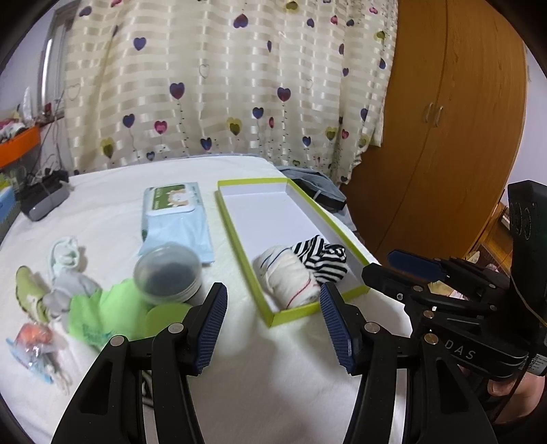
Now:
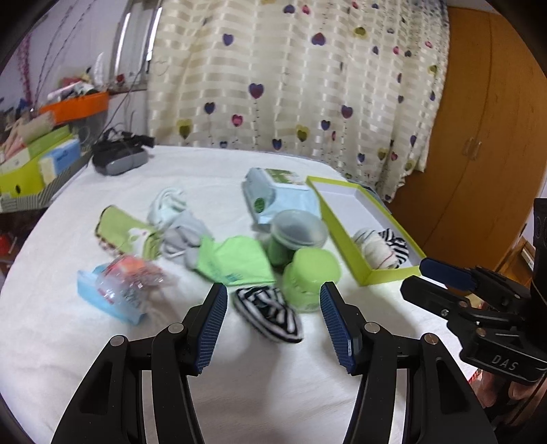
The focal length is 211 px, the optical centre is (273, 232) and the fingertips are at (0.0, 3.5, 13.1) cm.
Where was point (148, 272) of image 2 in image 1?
[39, 341]
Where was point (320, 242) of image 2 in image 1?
[188, 289]
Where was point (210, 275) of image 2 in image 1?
[83, 339]
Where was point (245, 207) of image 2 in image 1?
[140, 238]
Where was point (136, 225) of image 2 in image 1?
[31, 290]
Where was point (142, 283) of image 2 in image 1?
[37, 352]
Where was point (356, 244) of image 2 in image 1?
[257, 274]
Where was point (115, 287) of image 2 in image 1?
[25, 355]
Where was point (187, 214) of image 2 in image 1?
[67, 272]
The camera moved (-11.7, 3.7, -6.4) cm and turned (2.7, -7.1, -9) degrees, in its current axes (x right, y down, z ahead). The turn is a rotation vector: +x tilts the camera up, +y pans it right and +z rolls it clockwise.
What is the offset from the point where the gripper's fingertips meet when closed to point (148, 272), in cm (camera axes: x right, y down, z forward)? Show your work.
Same point in image 1: (39, 341)
Lens distortion: too large to triangulate
Estimated depth ≈ 16.8 cm
Right of the camera ≈ -11.5 cm
Down from the camera ≈ 3.8 cm
From the fingertips = (right, down, depth) − fingertips = (-11.5, 3.8, 16.8) − (0.0, 3.5, 13.1) = (-11.5, 0.3, 3.7) cm
Between the fingers? no
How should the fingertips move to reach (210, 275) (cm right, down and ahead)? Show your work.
Same point in image 1: (83, 339)
Lens distortion: too large to triangulate
Estimated depth ≈ 20.2 cm
Right of the camera ≈ -6.3 cm
Down from the camera ≈ 4.3 cm
From the fingertips = (right, down, depth) − fingertips = (-6.3, 4.3, 20.2) − (0.0, 3.5, 13.1) = (-6.3, 0.8, 7.1) cm
Between the fingers? no
